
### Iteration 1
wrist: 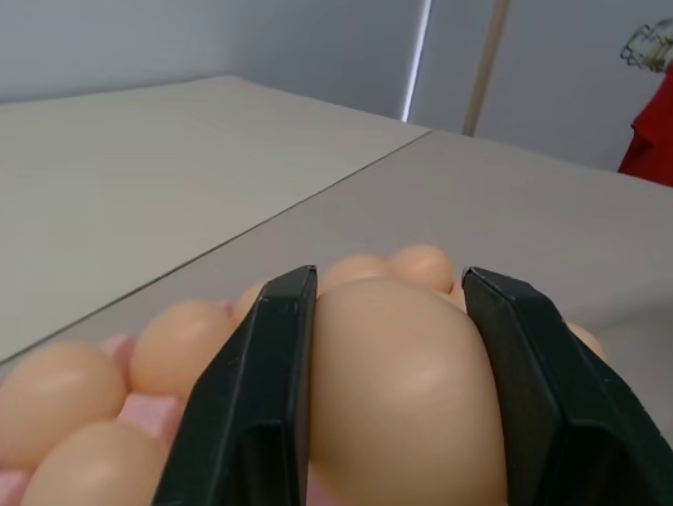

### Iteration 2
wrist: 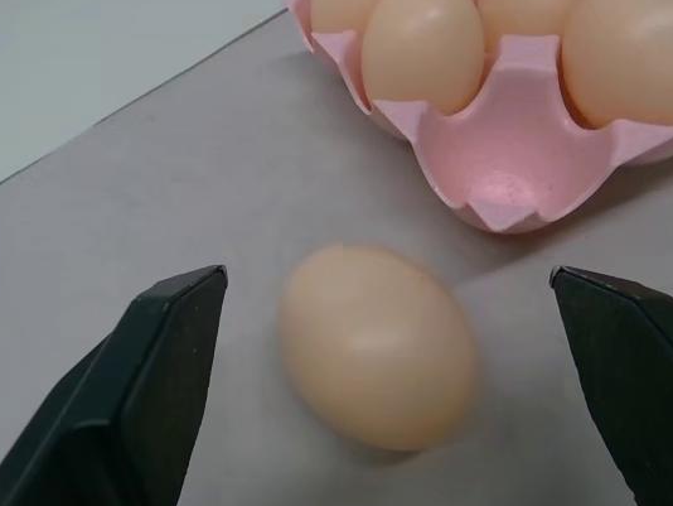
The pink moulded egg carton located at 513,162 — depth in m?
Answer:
approximately 0.137 metres
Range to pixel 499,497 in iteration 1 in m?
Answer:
approximately 0.070 metres
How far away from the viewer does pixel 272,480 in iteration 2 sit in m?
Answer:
approximately 0.103 metres
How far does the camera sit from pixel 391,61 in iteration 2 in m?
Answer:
approximately 0.138 metres
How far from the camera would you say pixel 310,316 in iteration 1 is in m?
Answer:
approximately 0.080 metres
